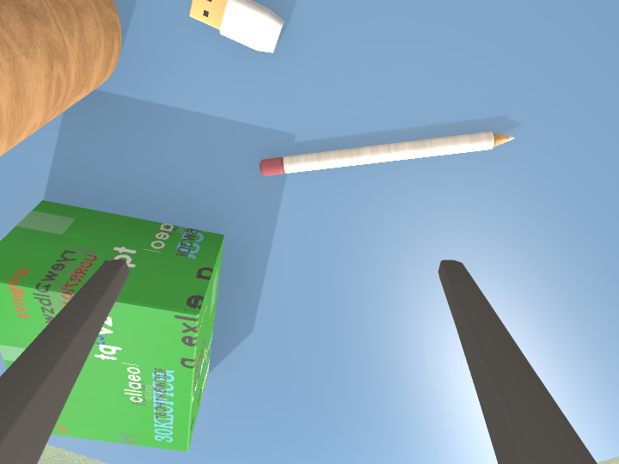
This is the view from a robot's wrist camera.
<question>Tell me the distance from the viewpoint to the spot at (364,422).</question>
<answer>Estimated at 34.0 cm.</answer>
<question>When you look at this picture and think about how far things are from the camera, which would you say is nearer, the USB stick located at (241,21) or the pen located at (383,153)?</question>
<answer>Should be the USB stick.</answer>
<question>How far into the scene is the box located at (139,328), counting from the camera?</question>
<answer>About 17.8 cm from the camera.</answer>
